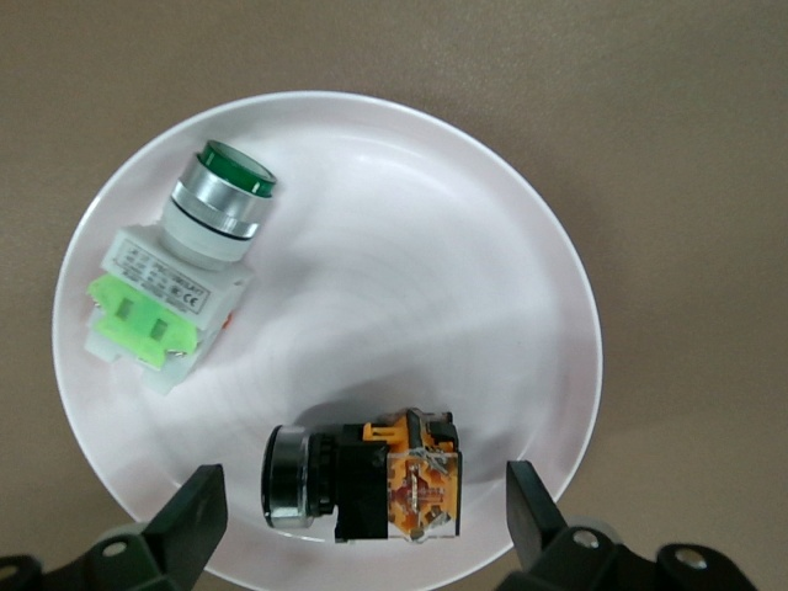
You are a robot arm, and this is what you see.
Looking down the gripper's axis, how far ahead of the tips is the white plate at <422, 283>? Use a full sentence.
The remaining forward travel before the fingers are even with the white plate at <422, 283> is 0.4 in.
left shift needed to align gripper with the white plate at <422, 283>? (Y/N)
N
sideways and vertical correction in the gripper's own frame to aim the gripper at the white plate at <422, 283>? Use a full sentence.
In the gripper's own frame, pointing the fingers straight at the white plate at <422, 283> calls for a shift of 0.8 in right and 2.5 in up.
